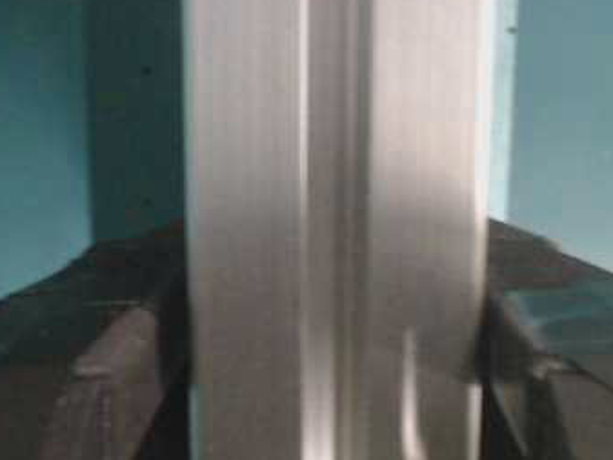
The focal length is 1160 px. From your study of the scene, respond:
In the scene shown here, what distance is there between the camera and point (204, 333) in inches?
4.33

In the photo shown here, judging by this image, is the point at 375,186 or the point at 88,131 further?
the point at 88,131

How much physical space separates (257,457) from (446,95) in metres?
0.04

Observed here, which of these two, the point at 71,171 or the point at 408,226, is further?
the point at 71,171

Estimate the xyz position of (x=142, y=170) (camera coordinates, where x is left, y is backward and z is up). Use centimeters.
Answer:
(2.1, -14.6, 0.8)

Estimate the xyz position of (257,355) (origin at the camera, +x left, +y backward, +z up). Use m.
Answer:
(0.005, -0.111, -0.012)

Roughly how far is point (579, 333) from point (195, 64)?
0.04m

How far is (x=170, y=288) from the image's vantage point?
4.20 inches

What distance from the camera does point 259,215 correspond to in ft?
0.35

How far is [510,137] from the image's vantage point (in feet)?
0.48

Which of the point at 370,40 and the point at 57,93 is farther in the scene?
the point at 57,93

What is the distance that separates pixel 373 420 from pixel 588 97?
0.189 feet

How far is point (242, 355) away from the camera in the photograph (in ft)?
0.36

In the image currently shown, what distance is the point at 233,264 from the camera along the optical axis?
0.11 m

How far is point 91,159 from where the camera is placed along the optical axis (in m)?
0.15

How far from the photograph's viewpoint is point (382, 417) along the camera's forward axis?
0.11m

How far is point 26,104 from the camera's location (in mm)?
144

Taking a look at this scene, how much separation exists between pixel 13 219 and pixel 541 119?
6.8 cm

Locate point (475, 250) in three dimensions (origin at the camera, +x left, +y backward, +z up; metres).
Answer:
(-0.016, -0.107, -0.002)
